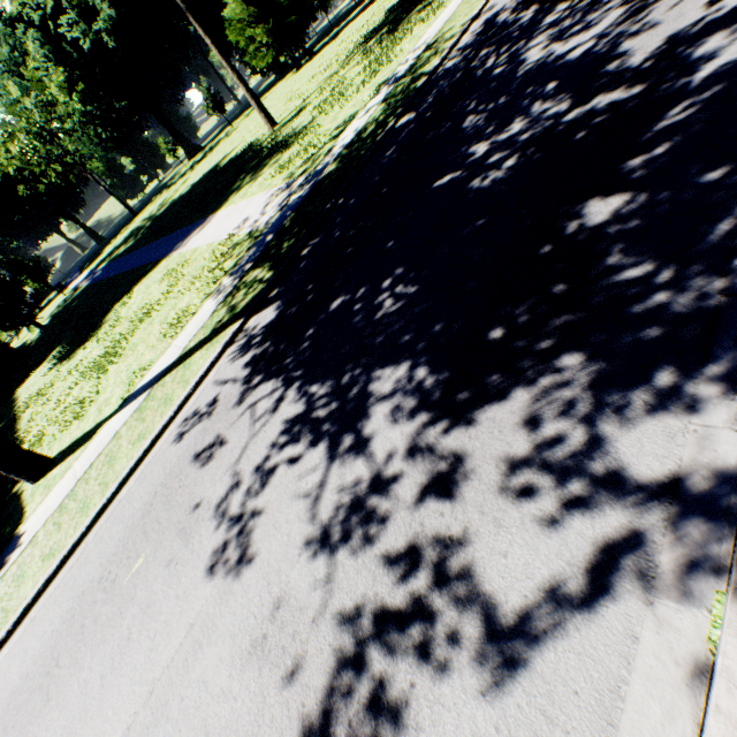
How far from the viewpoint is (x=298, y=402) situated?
19.5ft

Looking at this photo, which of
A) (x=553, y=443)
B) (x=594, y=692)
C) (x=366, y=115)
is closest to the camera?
(x=594, y=692)

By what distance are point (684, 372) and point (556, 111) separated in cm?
596

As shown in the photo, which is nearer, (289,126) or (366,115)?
(366,115)

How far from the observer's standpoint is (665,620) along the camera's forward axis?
238 centimetres

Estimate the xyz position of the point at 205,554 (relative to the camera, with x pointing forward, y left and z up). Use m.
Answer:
(5.09, 2.25, -2.57)

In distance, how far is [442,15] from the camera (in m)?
16.8

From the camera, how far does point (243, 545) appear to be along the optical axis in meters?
4.79

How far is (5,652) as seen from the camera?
652 cm

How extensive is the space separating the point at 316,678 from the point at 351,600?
27.0 inches

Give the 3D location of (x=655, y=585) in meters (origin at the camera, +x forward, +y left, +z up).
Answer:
(2.50, -1.95, -1.47)

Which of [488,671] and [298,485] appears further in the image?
[298,485]

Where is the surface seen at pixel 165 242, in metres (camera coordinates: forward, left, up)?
(24.84, 13.70, 8.50)

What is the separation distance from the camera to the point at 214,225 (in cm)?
1861

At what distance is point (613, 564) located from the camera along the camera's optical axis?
2680 millimetres

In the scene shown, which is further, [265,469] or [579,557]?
[265,469]

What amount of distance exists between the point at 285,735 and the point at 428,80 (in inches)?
631

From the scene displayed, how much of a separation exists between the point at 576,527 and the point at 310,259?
315 inches

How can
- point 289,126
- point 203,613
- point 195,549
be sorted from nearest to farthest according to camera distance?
point 203,613, point 195,549, point 289,126

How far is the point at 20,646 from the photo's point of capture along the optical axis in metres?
6.36

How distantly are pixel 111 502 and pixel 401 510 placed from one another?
22.5 feet

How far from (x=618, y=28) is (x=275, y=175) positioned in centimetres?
1367

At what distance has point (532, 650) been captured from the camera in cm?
265
